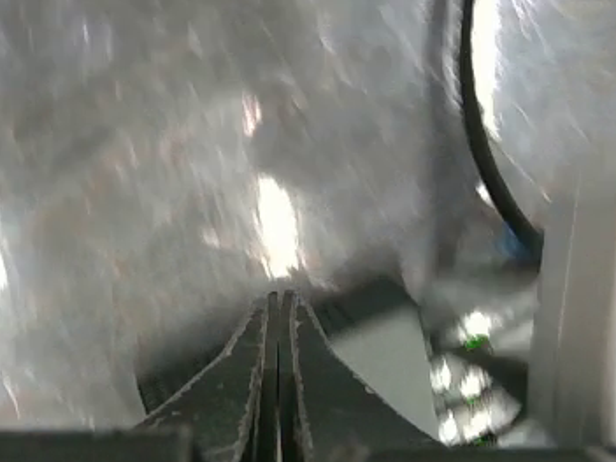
Operator: How far does point (439, 37) sit from point (127, 350) (cm)? Format: JSON
Robot: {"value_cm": 15.1}
Operator: How much distance separates the camera from point (132, 71) (cm)? Format: JSON
Robot: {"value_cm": 19.9}
Operator: What's the depth to point (304, 160) (cm)? Format: JSON
Robot: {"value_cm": 23.4}
Operator: What's the distance to point (127, 350) from the camera position (cm)? Format: JSON
Robot: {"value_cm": 23.6}
Operator: Tell me how far into the scene point (420, 157) sits, measured from the camera. I need it in cm. Format: JSON
Robot: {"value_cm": 25.2}
Operator: So how far away from us is point (439, 37) in this picture (cm)? Format: JSON
Robot: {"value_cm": 23.5}
Operator: depth check: point (188, 78) beyond point (485, 304)? Format: JSON
Robot: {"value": false}
Operator: How far does point (132, 71) sit from point (420, 157) (cm)? Format: JSON
Robot: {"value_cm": 10.8}
